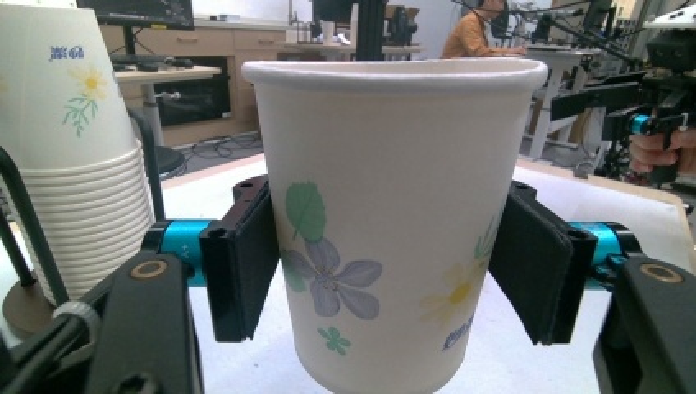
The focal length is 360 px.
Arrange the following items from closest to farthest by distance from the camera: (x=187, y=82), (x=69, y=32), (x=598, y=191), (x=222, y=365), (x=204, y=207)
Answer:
(x=69, y=32)
(x=222, y=365)
(x=204, y=207)
(x=598, y=191)
(x=187, y=82)

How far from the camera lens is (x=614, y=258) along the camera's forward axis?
0.231 ft

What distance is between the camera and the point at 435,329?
3.16 inches

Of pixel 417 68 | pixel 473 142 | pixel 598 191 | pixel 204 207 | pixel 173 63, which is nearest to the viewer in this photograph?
pixel 473 142

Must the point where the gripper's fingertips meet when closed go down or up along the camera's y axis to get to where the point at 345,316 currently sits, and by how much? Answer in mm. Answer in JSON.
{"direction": "down", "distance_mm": 19}

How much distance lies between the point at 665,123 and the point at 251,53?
290.7 cm

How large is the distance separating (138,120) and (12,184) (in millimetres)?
74

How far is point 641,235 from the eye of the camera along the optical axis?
1.267 ft

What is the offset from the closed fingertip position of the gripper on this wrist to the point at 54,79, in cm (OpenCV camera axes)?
(-15.7, -6.6, 6.4)

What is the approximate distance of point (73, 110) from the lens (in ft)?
0.609

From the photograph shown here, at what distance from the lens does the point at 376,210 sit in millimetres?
65

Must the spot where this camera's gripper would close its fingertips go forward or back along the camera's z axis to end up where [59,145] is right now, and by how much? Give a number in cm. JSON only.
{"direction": "forward", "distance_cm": 7.4}

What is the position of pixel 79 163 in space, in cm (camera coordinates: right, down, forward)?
(-14.8, -1.9, 19.5)

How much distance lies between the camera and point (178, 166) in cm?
111.9

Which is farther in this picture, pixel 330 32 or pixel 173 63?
pixel 330 32

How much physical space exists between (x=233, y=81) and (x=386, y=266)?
2970 millimetres

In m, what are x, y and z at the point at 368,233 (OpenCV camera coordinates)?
(0.004, 0.007, 0.068)

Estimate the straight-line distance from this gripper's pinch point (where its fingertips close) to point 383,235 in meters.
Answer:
0.046

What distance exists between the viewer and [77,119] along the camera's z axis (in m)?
0.188

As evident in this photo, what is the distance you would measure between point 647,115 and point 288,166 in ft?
1.155

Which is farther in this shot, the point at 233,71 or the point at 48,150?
the point at 233,71

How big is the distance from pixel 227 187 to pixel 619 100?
17.46 inches

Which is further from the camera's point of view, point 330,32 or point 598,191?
point 330,32

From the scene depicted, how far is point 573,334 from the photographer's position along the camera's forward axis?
250 millimetres

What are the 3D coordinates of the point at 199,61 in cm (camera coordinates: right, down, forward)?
(-104.9, -95.6, 250.1)

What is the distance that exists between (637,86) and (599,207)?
0.162 meters

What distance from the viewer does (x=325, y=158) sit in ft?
0.207
